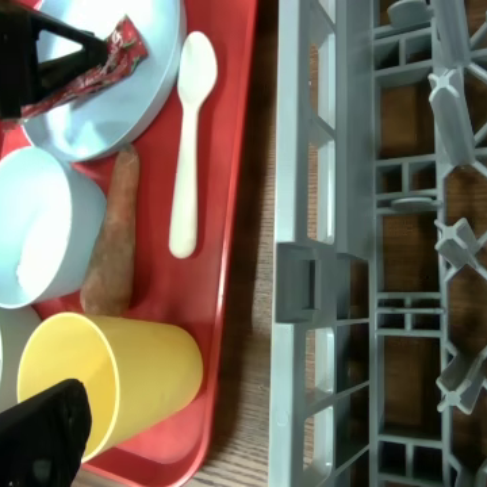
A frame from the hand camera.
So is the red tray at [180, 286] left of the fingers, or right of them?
Left
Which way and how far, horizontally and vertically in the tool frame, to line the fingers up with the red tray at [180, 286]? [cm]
Left 8.2 centimeters; down 8.2 centimeters
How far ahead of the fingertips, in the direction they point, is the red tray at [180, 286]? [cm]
About 19.0 centimeters
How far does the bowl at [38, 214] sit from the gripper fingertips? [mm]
About 344 millimeters
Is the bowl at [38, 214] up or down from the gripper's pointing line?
Down
